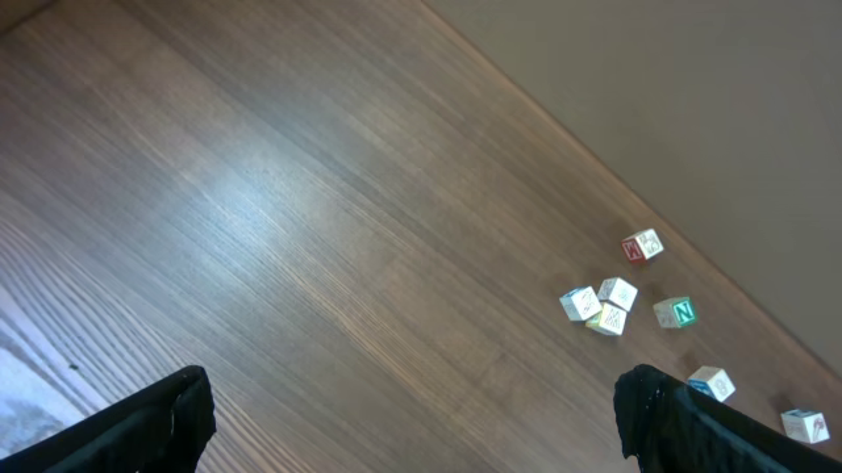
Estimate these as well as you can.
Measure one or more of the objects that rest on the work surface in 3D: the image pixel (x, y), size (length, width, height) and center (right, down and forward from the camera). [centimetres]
1. white letter cube: [582, 304], [3.5, 3.1, 3.0], [18.5, 8.1, 50.4] cm
2. white letter cube: [619, 292], [3.9, 3.1, 3.0], [23.4, 7.1, 51.6] cm
3. white letter cube: [676, 312], [3.6, 2.8, 3.2], [31.4, 9.5, 52.7] cm
4. white letter cube: [642, 246], [3.4, 3.3, 3.1], [27.7, 1.3, 53.9] cm

